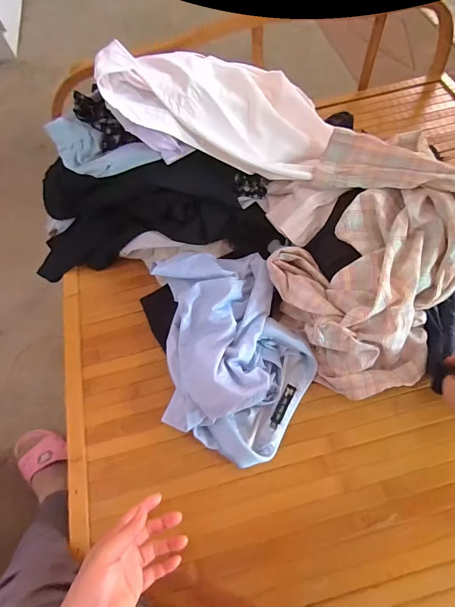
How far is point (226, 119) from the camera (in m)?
0.522
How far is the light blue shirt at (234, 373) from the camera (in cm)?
55.9
